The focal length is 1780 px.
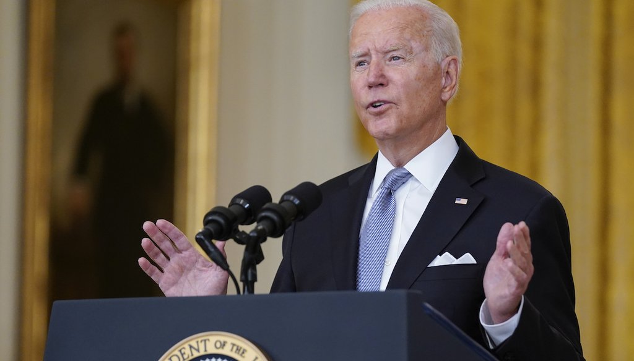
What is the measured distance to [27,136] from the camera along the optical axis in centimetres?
927

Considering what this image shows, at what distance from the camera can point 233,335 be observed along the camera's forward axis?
11.6ft

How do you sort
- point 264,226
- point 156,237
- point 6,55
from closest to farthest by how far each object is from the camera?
point 264,226
point 156,237
point 6,55

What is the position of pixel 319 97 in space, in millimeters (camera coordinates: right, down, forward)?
(15, -577, 12352)

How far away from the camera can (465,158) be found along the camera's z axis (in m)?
5.74

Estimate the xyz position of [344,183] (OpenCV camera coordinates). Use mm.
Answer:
(97, 12, 6254)

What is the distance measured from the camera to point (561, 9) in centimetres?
1089

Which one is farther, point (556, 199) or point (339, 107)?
point (339, 107)

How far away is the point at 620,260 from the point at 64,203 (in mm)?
3178

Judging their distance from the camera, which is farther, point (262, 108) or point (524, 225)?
point (262, 108)

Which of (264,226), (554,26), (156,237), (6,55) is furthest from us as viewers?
(554,26)

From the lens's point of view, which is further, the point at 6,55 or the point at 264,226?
the point at 6,55

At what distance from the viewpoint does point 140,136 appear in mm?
10617

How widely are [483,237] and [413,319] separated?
1853 mm

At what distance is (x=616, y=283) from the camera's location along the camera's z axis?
10.2 meters

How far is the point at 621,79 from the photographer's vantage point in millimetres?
10422

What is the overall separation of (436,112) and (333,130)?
6.49 m

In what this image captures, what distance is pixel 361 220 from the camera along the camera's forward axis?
5.74 metres

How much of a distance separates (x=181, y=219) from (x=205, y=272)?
610 cm

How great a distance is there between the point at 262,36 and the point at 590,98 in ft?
8.28

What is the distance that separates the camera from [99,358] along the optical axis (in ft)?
12.9

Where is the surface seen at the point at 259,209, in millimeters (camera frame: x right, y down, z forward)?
(-139, 71, 4273)

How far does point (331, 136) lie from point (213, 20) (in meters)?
1.44
